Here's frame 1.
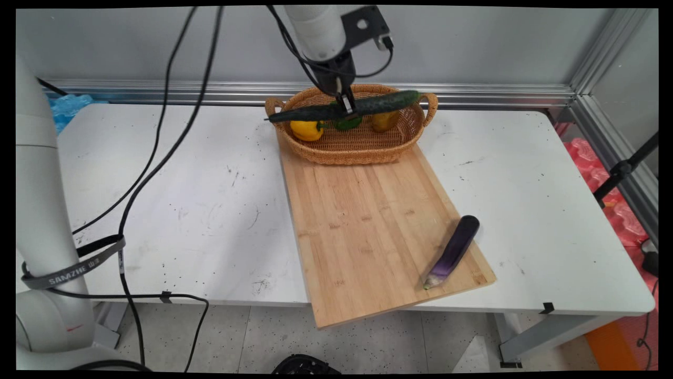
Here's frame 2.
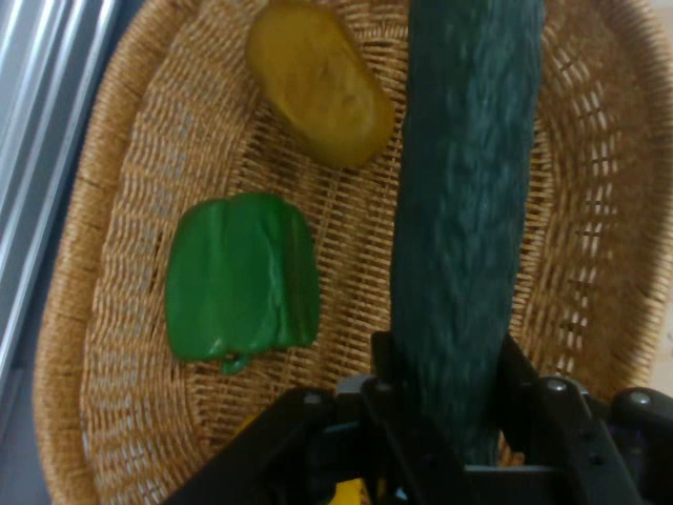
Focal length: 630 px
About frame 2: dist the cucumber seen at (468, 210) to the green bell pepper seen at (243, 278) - 16.6 centimetres
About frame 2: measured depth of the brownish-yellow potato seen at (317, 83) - 29.4 centimetres
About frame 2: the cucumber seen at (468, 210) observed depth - 14.0 centimetres
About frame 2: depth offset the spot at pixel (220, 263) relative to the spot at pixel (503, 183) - 15.2 centimetres
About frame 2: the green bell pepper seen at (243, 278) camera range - 28.9 centimetres
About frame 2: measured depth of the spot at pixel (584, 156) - 30.5 centimetres
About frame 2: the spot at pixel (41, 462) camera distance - 30.7 centimetres
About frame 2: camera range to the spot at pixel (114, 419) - 34.0 centimetres
